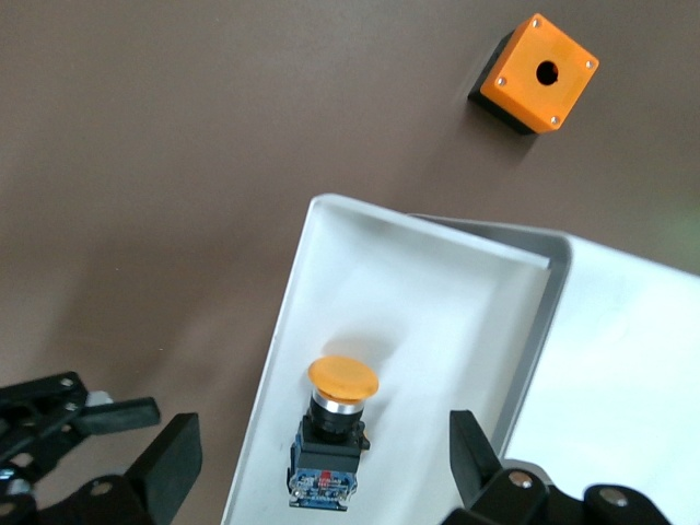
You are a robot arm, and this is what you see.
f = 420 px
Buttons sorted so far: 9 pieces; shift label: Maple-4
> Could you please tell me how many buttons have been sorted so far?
9 pieces
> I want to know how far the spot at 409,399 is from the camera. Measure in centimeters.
24.6
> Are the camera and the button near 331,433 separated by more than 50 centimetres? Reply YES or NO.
NO
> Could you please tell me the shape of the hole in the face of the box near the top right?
Round
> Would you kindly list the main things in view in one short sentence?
There is a push button with an orange-yellow cap, a white tray or box, an orange and black box with a hole, a brown surface, and black gripper parts.
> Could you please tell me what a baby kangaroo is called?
A baby kangaroo is called a joey.
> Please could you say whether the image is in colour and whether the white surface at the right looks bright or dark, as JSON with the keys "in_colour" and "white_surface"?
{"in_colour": true, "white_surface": "bright"}
